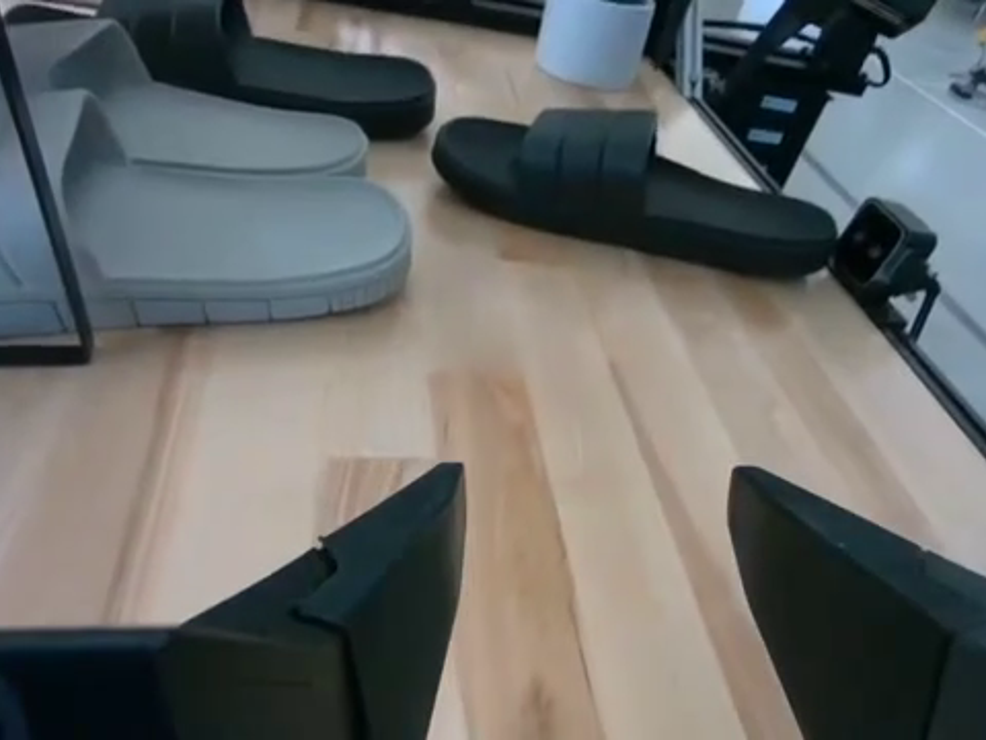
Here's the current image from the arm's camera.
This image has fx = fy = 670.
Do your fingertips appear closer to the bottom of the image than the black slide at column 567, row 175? Yep.
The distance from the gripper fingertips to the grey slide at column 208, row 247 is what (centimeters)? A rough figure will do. The gap is 24 cm.
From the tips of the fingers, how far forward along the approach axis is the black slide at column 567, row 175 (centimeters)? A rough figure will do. Something like 28 cm.
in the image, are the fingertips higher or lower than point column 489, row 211 In the image, the fingertips appear lower than point column 489, row 211.
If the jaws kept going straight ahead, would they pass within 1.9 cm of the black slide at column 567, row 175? nope
